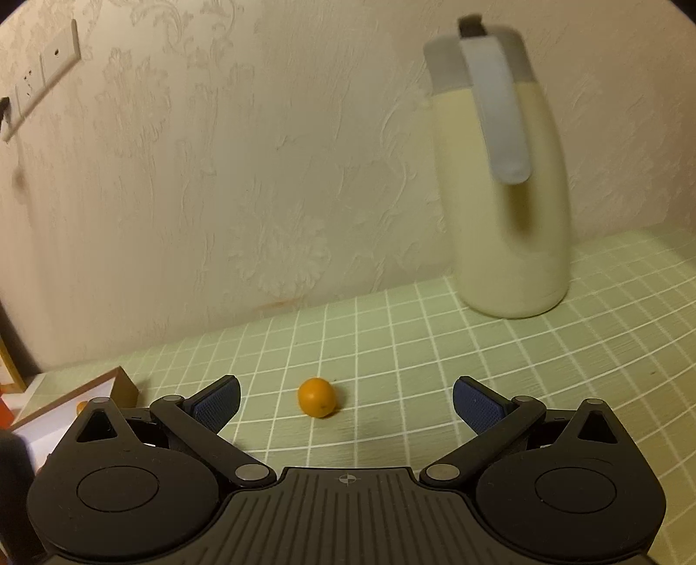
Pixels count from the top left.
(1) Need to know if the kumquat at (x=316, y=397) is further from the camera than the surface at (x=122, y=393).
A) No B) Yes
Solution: A
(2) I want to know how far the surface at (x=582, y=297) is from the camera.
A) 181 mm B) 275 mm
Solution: B
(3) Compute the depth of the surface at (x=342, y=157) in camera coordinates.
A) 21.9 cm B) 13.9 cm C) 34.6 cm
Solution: C
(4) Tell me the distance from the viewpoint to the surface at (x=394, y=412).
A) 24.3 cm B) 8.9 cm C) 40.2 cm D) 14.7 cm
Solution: A
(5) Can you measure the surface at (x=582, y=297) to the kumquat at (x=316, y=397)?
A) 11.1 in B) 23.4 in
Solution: A
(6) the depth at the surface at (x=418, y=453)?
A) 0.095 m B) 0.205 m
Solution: B
